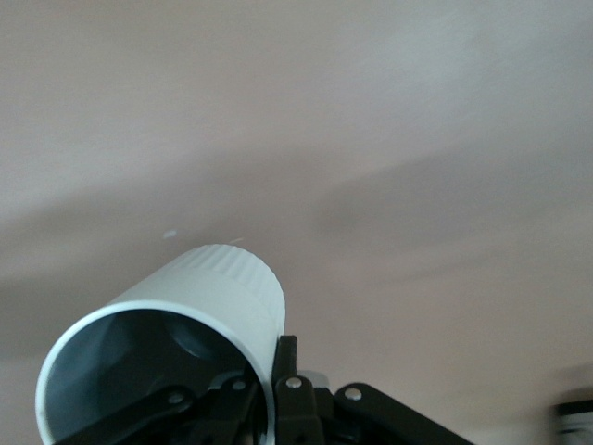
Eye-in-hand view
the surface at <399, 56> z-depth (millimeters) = 290
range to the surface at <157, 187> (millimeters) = 344
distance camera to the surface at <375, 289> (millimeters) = 353
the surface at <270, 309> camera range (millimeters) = 156
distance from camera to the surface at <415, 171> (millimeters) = 316
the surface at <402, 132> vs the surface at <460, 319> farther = surface at <460, 319>
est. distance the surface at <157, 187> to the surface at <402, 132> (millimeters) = 232
